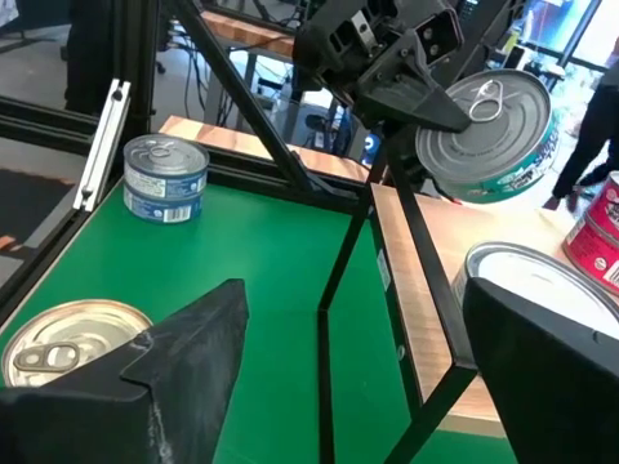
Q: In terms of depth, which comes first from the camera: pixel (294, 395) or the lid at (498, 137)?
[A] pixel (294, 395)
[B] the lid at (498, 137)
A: B
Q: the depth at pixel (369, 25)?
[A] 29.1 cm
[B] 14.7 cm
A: A
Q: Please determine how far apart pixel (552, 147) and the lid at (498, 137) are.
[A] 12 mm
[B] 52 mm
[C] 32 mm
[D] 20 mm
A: C
